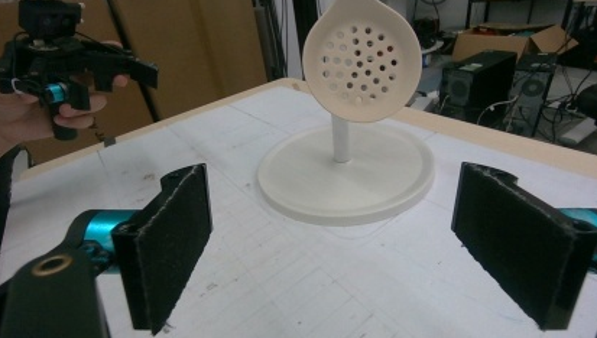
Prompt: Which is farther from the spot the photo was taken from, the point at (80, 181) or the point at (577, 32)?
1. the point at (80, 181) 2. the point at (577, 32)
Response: 2

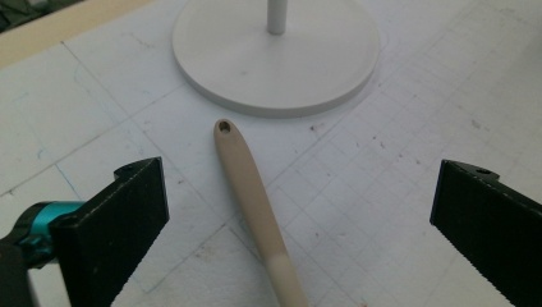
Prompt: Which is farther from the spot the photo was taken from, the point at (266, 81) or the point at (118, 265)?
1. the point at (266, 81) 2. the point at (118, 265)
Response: 1

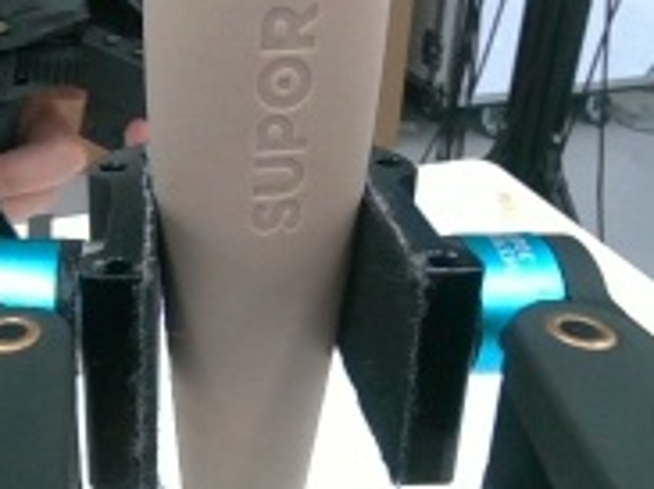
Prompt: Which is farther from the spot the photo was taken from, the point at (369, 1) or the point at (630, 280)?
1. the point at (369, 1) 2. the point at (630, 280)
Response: 2

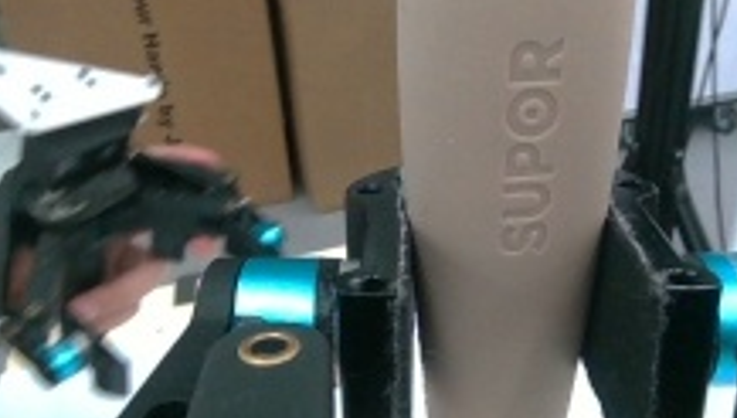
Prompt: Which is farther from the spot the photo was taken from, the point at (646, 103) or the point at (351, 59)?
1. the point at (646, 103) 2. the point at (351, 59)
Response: 2

